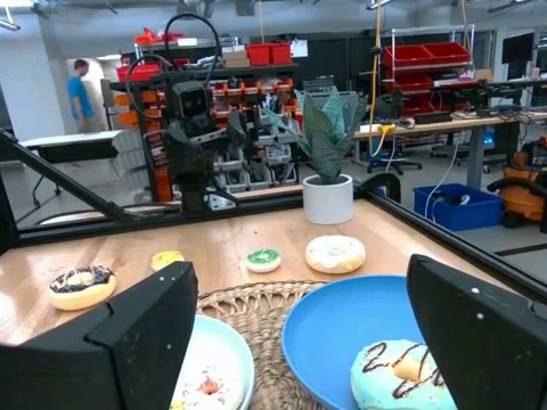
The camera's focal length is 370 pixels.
Of the two, the point at (316, 185) and the point at (303, 377), which is closest to the camera?
point at (303, 377)
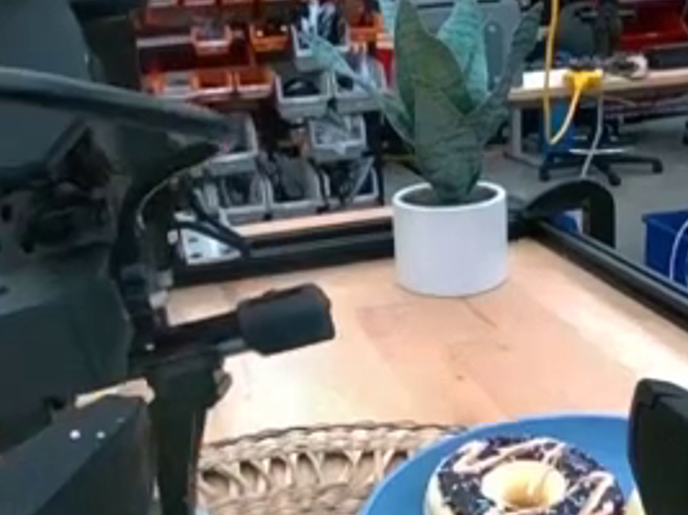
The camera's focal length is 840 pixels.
Of the two, the point at (668, 500) and the point at (591, 433), which is closest to the camera?
point at (668, 500)
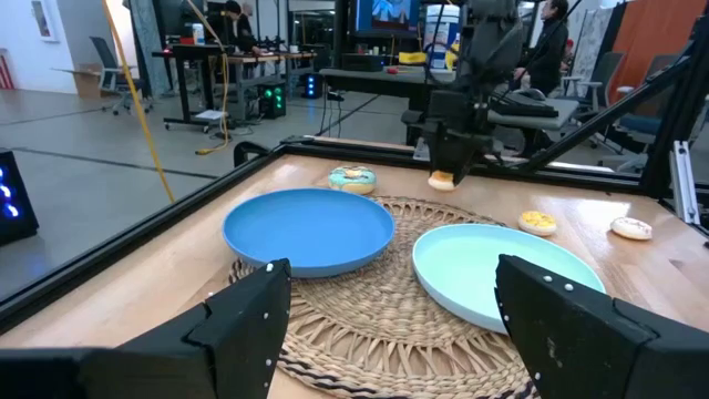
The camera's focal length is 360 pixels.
Of the two, the point at (157, 123) and the point at (464, 110), which is closest to the camera?
point at (464, 110)
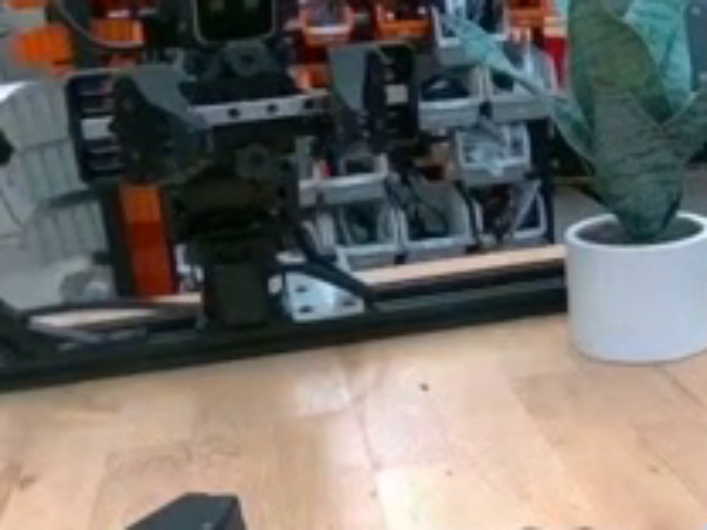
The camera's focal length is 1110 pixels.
Of the two, the point at (232, 392) and the point at (501, 185), which is closest to the camera?
point at (232, 392)
